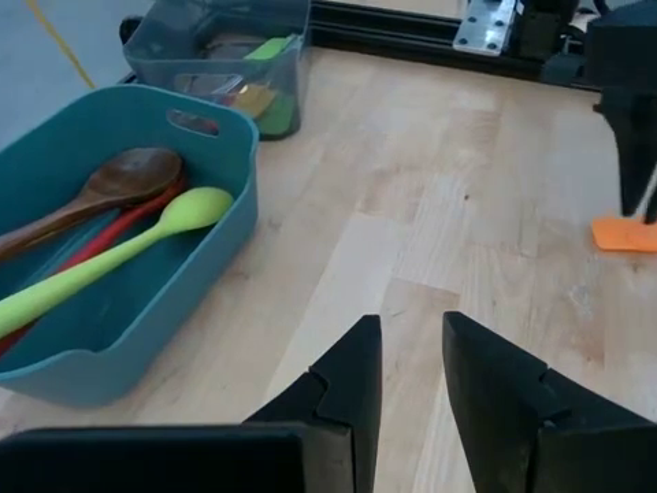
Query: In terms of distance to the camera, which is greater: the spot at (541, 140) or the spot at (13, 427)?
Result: spot at (541, 140)
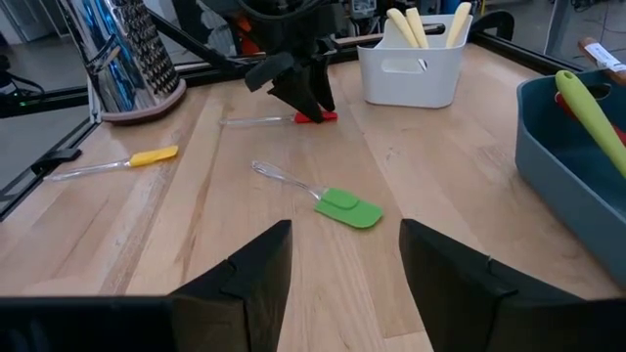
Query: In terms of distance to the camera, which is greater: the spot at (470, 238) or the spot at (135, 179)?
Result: spot at (135, 179)
